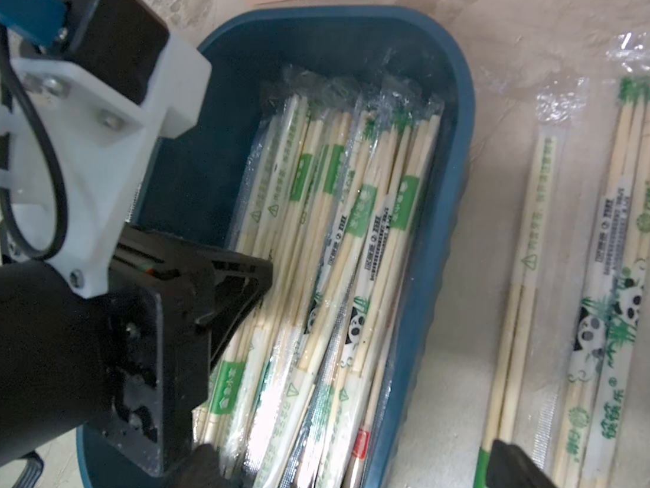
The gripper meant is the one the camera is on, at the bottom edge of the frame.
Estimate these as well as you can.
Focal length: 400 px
- Fingertips: closer than 8.3 centimetres to the dark teal storage box at (361,42)? (Y/N)
- N
